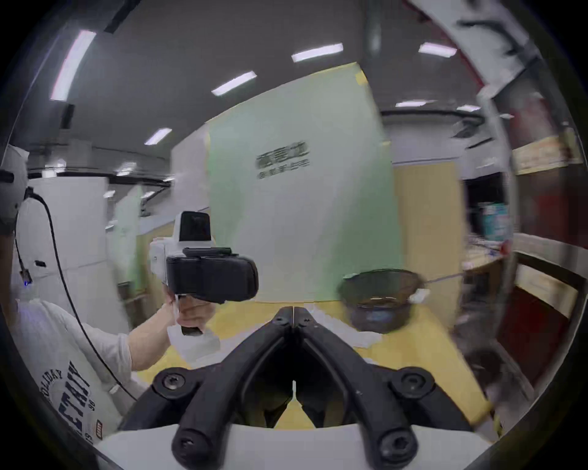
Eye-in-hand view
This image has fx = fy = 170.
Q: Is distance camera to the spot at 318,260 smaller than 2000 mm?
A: Yes
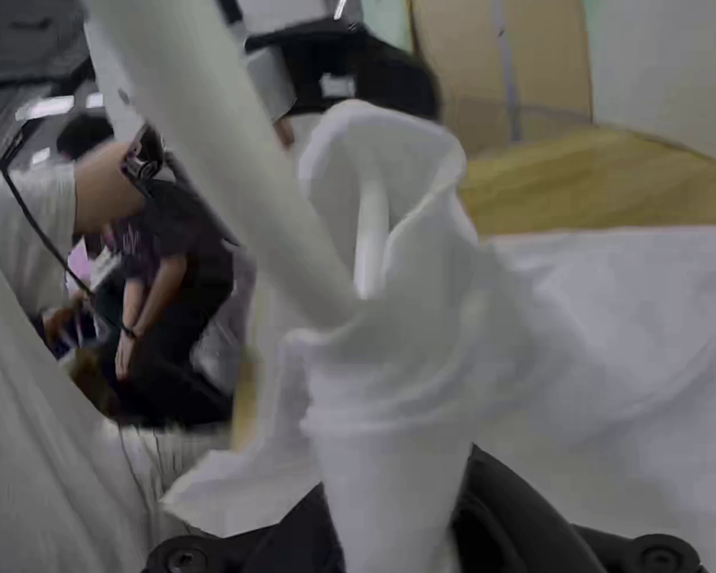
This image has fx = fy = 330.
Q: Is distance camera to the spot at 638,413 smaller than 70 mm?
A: No
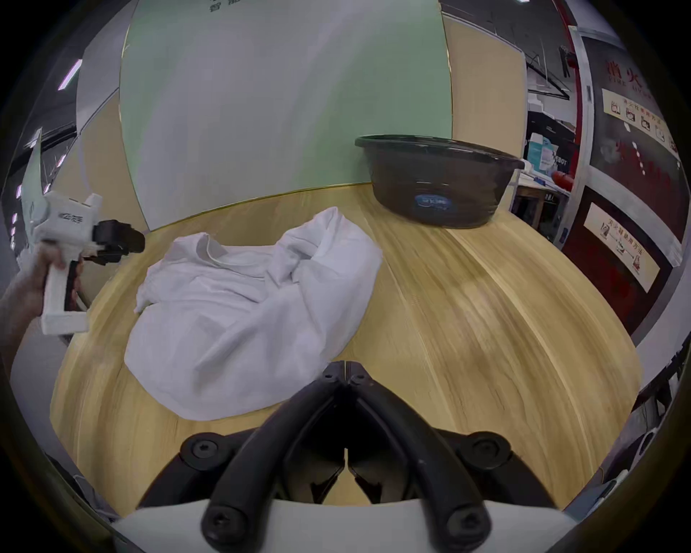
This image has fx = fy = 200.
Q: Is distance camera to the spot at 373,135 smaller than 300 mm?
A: No
